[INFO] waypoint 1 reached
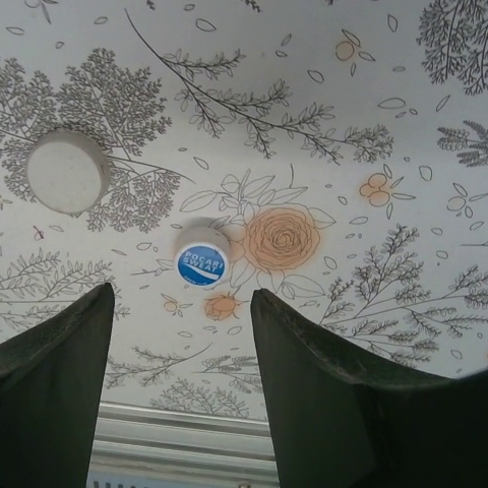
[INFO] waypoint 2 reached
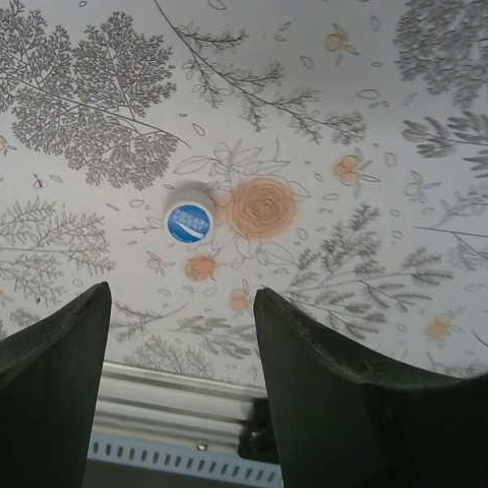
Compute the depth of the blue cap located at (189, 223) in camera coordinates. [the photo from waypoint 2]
Estimated at 22.7 cm.
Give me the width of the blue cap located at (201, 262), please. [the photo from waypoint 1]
Approximately 2.5 cm.
